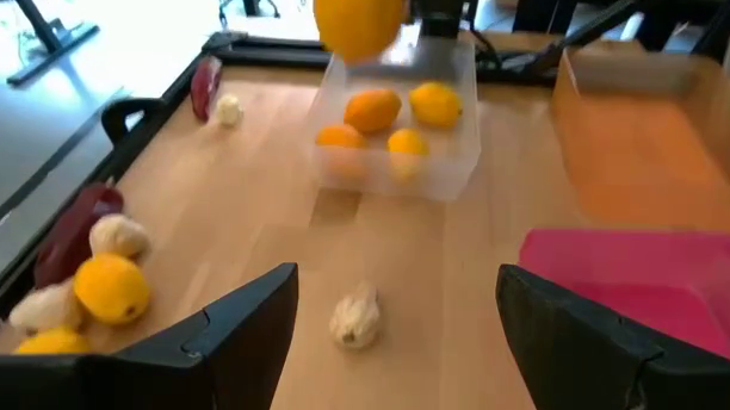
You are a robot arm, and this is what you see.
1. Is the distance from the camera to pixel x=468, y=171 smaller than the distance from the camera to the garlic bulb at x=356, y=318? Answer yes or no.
no
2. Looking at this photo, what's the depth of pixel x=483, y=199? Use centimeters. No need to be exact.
42
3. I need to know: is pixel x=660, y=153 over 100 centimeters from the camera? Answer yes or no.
no
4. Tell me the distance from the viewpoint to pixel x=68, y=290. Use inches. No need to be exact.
12
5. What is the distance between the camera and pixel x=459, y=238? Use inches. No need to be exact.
15
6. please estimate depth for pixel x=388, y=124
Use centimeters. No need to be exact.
49
